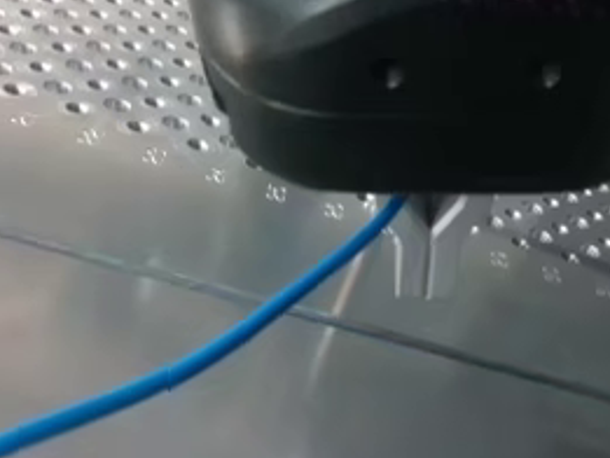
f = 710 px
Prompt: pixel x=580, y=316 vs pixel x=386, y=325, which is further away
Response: Pixel x=580, y=316, by depth.

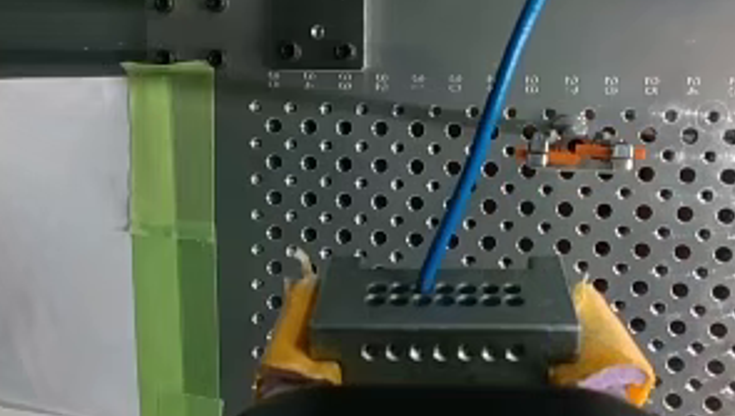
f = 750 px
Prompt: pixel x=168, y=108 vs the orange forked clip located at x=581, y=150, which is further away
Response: Pixel x=168, y=108, by depth.

